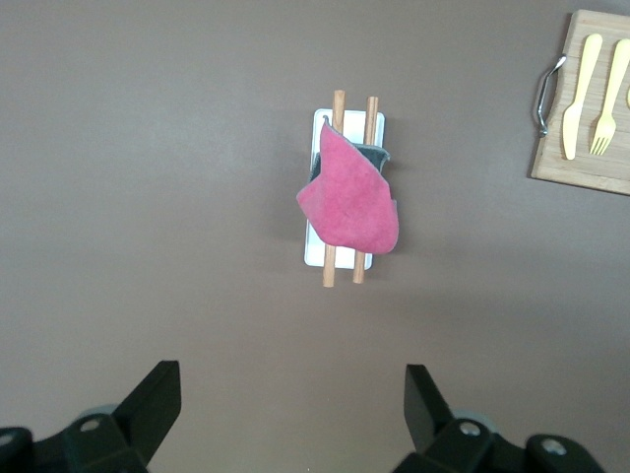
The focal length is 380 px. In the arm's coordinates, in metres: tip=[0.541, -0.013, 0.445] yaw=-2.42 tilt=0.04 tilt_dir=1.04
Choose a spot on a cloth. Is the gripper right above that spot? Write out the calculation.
Cloth: pixel (346, 202)
Spot straight below the gripper: (323, 251)
Offset right in the image ≈ 0.034 m
Offset up in the image ≈ 0.077 m
Image right, in the arm's axes = (cos(yaw), sin(yaw)) = (cos(-2.42), sin(-2.42)) = (-0.751, -0.661)
Image up, in the arm's axes = (-sin(yaw), cos(yaw)) = (0.661, -0.751)
Move = offset right × image right + offset up × image up = 0.034 × (-0.751, -0.661) + 0.077 × (0.661, -0.751) = (0.025, -0.080) m
New position = tip + move = (0.541, -0.013) + (0.025, -0.080) = (0.566, -0.093) m
Length of the move = √(0.025² + (-0.080)²) = 0.084 m
Lined up (within 0.02 m)? 0.084 ≥ 0.02, so no
